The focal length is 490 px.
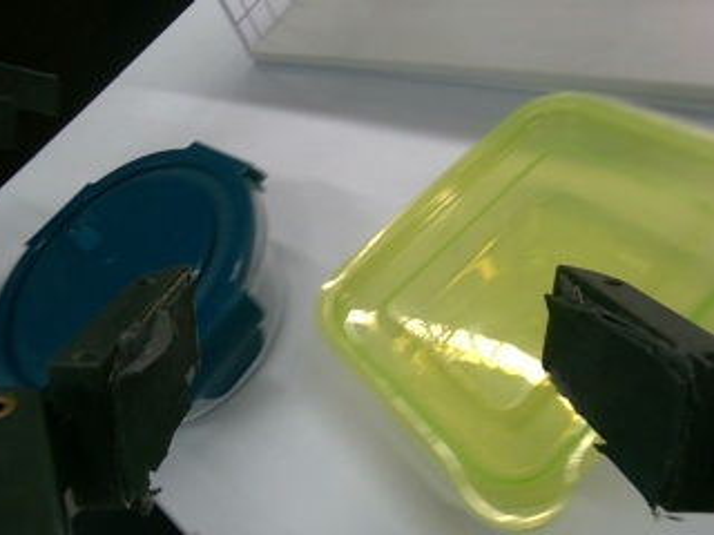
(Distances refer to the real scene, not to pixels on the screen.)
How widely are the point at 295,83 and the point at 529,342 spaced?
271 millimetres

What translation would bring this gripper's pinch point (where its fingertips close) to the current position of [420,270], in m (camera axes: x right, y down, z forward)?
(0.023, -0.005, 0.083)

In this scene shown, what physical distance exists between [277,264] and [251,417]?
90 mm

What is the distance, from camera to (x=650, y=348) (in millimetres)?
73

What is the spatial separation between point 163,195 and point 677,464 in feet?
0.74

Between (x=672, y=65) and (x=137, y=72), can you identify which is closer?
(x=672, y=65)

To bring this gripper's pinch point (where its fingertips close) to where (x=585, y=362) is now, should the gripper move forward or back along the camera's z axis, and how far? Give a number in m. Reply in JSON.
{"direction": "back", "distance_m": 0.027}

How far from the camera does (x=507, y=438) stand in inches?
7.63

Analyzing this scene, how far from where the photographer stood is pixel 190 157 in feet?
0.81

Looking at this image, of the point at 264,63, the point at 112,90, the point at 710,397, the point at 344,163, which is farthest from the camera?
the point at 112,90

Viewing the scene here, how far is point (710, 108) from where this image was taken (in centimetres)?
24.1

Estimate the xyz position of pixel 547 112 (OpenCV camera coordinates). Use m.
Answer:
(0.081, -0.066, 0.211)

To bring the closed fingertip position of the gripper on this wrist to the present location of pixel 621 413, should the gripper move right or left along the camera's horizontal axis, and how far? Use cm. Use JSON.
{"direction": "right", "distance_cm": 3.9}

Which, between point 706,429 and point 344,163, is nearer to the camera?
point 706,429

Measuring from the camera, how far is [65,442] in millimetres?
63

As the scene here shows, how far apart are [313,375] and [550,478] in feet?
0.41

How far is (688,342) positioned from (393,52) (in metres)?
0.31

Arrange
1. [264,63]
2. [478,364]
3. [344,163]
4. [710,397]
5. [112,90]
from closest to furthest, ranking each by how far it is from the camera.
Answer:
1. [710,397]
2. [478,364]
3. [344,163]
4. [264,63]
5. [112,90]

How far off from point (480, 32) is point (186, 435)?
0.30 m

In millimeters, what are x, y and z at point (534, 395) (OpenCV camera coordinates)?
(71, 52, 199)

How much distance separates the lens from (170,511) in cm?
21.9

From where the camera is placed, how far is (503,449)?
19.2 cm

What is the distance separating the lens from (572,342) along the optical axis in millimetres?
89

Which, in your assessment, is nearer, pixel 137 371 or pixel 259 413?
pixel 137 371

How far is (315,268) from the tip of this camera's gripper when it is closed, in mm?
162

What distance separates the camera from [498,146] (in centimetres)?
21.0

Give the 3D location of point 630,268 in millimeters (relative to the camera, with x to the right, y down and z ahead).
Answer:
(117, 1, 215)
